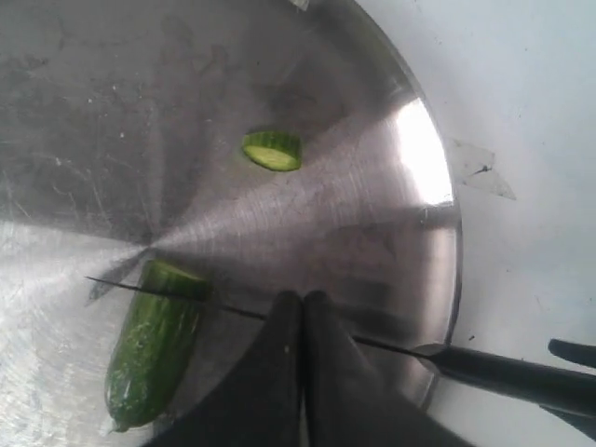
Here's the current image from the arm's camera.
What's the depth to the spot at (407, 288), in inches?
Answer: 8.0 in
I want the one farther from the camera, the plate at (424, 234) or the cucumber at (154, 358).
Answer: the plate
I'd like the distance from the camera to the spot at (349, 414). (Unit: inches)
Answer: 2.6 in
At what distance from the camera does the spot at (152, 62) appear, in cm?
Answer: 18.0 cm
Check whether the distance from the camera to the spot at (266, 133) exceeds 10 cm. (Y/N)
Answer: Y
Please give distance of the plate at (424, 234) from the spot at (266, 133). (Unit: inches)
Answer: 3.4 in
